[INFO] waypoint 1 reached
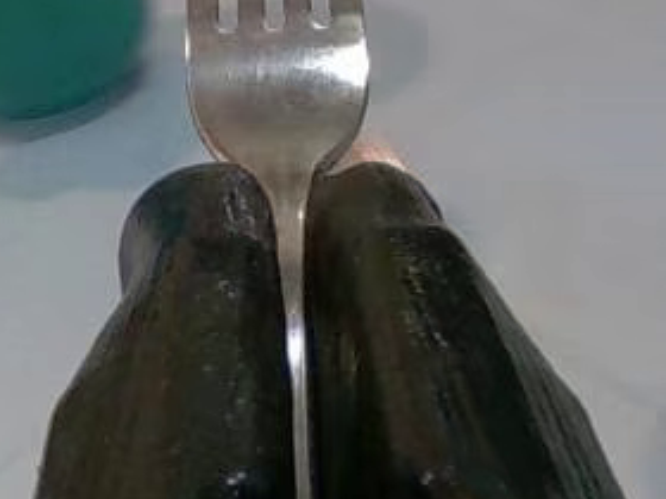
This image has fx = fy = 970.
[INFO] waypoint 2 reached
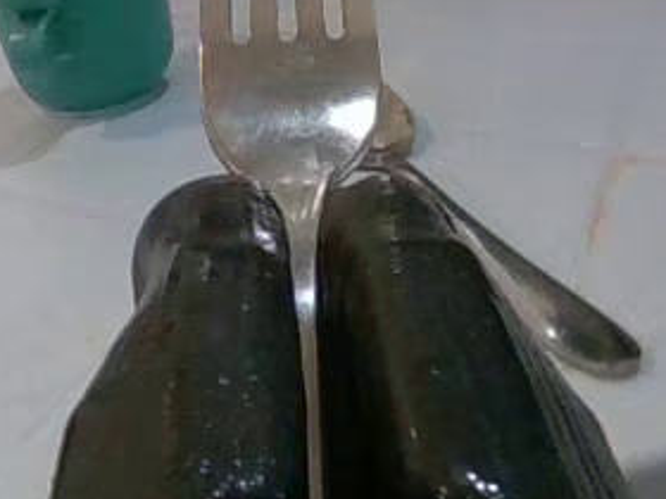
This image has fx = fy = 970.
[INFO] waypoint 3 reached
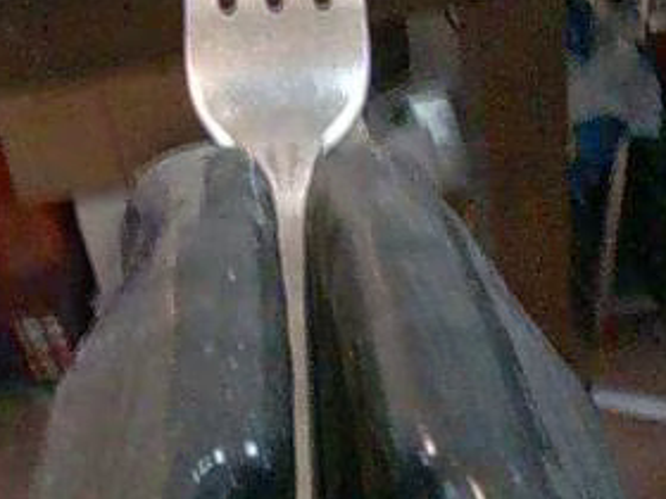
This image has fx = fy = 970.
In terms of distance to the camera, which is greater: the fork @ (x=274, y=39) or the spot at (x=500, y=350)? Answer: The fork @ (x=274, y=39)
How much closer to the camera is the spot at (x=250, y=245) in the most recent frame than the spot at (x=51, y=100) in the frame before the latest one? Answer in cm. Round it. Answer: 33 centimetres
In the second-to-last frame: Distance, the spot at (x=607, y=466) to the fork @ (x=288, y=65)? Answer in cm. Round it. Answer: 7 centimetres
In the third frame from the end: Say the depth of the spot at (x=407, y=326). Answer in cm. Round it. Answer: 7 centimetres
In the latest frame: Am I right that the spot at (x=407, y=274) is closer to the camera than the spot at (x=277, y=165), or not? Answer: Yep
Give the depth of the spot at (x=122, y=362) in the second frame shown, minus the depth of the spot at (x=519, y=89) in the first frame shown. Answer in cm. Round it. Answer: -19 centimetres
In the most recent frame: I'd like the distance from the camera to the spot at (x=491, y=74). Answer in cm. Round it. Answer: 73 centimetres
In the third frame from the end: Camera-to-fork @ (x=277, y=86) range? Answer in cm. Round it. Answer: 11 centimetres
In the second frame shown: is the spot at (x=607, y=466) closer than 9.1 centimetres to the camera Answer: Yep
